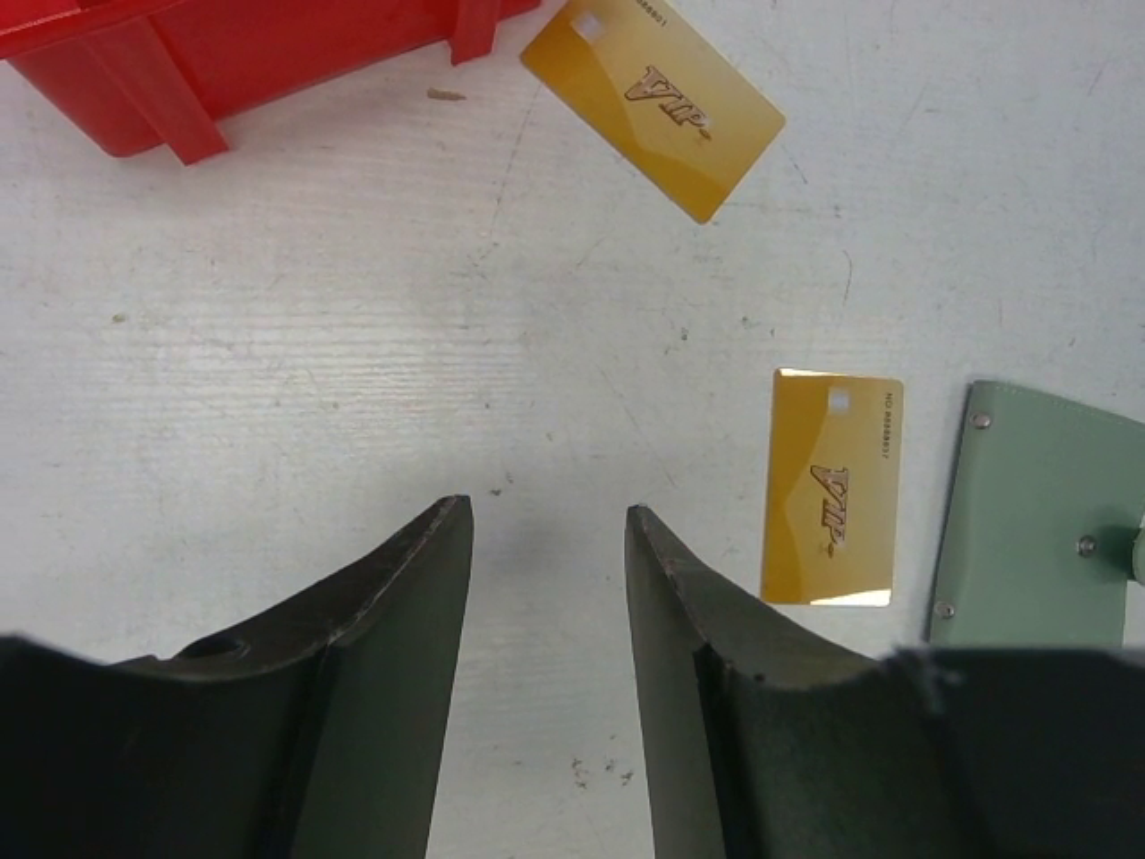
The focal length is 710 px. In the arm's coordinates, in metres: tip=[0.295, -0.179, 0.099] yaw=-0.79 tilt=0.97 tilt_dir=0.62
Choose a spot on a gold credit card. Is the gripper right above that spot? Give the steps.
Gold credit card: pixel (627, 63)
Where the gripper would land: (496, 504)
Error right in the picture ≈ 0.042 m
Error up in the picture ≈ 0.153 m
Picture right, in the arm's axes = (cos(yaw), sin(yaw)) = (cos(-0.79), sin(-0.79)) = (0.704, -0.710)
Picture up, in the arm's axes = (-sin(yaw), cos(yaw)) = (0.710, 0.704)
Move = error right * picture right + error up * picture up = 0.042 * (0.704, -0.710) + 0.153 * (0.710, 0.704) = (0.138, 0.078) m
Goal = tip + move = (0.295, -0.179) + (0.138, 0.078) = (0.433, -0.101) m
Distance to move = sqrt(0.138^2 + 0.078^2) = 0.159 m
Lined up (within 0.02 m)? 0.159 >= 0.02, so no
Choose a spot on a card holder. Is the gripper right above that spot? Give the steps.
Card holder: pixel (1047, 501)
Where the gripper would land: (496, 504)
Error right in the picture ≈ 0.206 m
Error up in the picture ≈ 0.002 m
Picture right, in the arm's axes = (cos(yaw), sin(yaw)) = (cos(-0.79), sin(-0.79)) = (0.704, -0.710)
Picture up, in the arm's axes = (-sin(yaw), cos(yaw)) = (0.710, 0.704)
Move = error right * picture right + error up * picture up = 0.206 * (0.704, -0.710) + 0.002 * (0.710, 0.704) = (0.146, -0.145) m
Goal = tip + move = (0.295, -0.179) + (0.146, -0.145) = (0.441, -0.324) m
Distance to move = sqrt(0.146^2 + (-0.145)^2) = 0.206 m
Lined up (within 0.02 m)? 0.206 >= 0.02, so no
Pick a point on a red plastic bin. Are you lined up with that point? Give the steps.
Red plastic bin: pixel (145, 72)
Where the gripper would land: (496, 504)
Error right in the picture ≈ -0.092 m
Error up in the picture ≈ 0.101 m
Picture right, in the arm's axes = (cos(yaw), sin(yaw)) = (cos(-0.79), sin(-0.79)) = (0.704, -0.710)
Picture up, in the arm's axes = (-sin(yaw), cos(yaw)) = (0.710, 0.704)
Move = error right * picture right + error up * picture up = -0.092 * (0.704, -0.710) + 0.101 * (0.710, 0.704) = (0.007, 0.136) m
Goal = tip + move = (0.295, -0.179) + (0.007, 0.136) = (0.302, -0.043) m
Distance to move = sqrt(0.007^2 + 0.136^2) = 0.136 m
Lined up (within 0.02 m)? 0.136 >= 0.02, so no
